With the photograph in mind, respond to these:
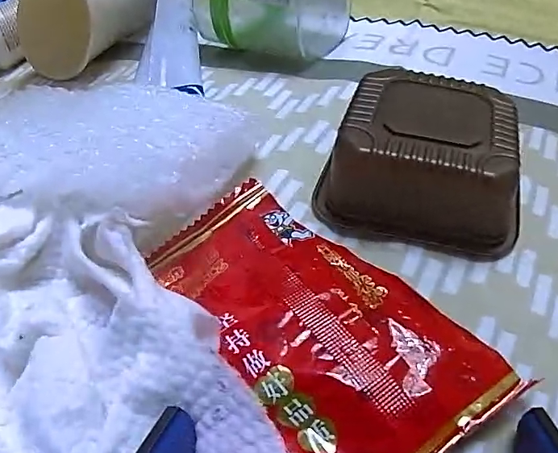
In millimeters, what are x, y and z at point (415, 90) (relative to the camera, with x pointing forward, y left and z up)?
(164, -46, 48)

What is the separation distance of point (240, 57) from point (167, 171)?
118 millimetres

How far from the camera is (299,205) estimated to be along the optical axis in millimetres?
169

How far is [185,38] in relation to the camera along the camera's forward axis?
0.775 feet

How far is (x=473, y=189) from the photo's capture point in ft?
0.450

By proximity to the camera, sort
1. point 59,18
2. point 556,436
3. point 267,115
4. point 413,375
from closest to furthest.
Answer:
1. point 556,436
2. point 413,375
3. point 267,115
4. point 59,18

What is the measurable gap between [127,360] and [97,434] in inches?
0.80

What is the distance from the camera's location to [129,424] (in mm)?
112

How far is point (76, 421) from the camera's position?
112 millimetres

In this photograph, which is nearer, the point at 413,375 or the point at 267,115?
the point at 413,375

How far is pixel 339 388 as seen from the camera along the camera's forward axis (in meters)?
0.113

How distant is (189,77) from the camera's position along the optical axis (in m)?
0.221

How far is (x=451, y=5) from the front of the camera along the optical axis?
0.257 m

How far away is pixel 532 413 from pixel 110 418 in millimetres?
103

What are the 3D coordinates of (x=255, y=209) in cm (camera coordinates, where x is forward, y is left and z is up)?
(15.5, 0.7, 0.5)

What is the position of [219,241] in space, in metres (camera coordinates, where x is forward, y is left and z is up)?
(0.148, 0.018, -0.004)

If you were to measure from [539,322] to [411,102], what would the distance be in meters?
0.082

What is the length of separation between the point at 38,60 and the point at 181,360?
233mm

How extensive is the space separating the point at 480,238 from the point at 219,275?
8.0 cm

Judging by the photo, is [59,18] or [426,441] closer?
[426,441]

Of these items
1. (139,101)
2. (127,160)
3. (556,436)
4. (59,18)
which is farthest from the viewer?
(59,18)

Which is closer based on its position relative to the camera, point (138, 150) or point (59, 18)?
point (138, 150)

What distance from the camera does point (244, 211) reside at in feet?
0.507
